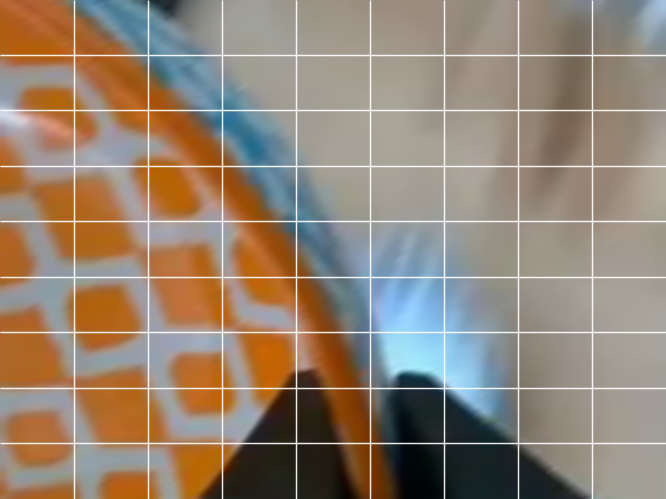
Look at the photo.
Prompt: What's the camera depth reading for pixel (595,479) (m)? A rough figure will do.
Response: It's roughly 0.41 m from the lens.

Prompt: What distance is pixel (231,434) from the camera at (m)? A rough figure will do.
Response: Maybe 0.14 m.

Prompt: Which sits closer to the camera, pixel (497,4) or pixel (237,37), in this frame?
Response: It's pixel (497,4).

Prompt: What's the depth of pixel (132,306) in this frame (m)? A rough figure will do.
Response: The depth is 0.14 m.

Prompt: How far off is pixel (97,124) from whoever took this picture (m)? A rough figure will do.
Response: Maybe 0.13 m.

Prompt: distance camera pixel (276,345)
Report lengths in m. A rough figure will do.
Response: I'd say 0.13 m.

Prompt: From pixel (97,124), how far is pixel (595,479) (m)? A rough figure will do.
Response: Just about 0.34 m.

